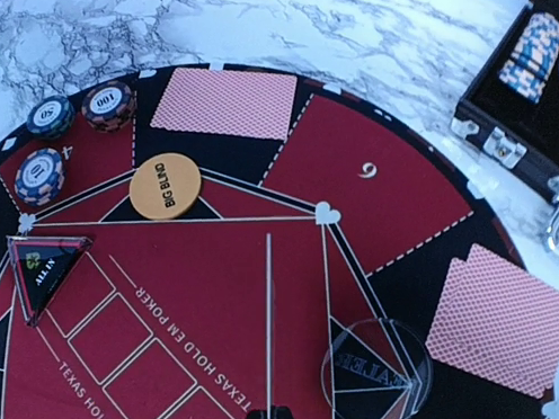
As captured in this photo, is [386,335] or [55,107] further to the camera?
[55,107]

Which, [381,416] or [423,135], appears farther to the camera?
[423,135]

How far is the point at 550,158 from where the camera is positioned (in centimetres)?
22.1

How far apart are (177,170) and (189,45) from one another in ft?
0.45

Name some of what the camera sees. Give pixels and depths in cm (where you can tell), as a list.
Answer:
- single card (269, 321)
- mat (227, 104): 27.8 cm
- clear disc (375, 372)
- orange disc (165, 186): 24.3 cm

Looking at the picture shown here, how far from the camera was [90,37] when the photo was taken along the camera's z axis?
0.33m

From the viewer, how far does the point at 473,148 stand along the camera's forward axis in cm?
26.3

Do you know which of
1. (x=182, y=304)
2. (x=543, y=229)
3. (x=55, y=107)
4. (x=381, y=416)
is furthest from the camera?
(x=55, y=107)

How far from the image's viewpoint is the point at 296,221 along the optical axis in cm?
23.5

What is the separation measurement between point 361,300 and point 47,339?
19.1 cm

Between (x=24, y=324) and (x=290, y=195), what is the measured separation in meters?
0.19

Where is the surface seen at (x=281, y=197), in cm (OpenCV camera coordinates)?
(0.1, -0.7, 24.3)

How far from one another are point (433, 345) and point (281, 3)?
0.32m

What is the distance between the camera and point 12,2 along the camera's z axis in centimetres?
39.7

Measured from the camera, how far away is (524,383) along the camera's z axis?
0.18 meters

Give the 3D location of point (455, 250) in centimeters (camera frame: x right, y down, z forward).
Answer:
(11.0, 2.5, 22.5)

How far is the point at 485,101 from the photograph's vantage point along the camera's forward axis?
0.797 feet

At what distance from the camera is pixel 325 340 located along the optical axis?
0.20 m
